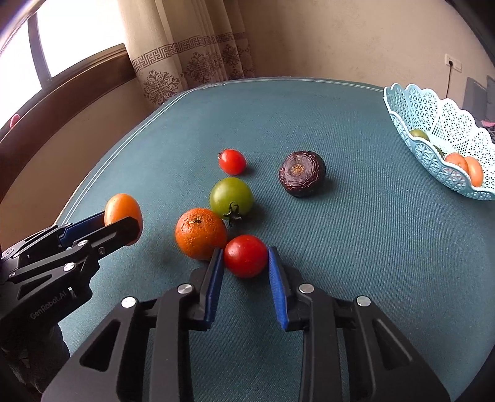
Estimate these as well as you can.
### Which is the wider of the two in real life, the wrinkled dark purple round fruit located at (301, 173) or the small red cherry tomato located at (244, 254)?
The wrinkled dark purple round fruit.

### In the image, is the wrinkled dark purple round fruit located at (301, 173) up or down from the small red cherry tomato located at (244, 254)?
Up.

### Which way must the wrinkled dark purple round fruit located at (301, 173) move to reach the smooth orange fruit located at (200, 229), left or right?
Left.

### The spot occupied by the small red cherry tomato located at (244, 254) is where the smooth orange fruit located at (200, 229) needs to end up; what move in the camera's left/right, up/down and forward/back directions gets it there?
0.030 m right, 0.014 m down, 0.011 m back.

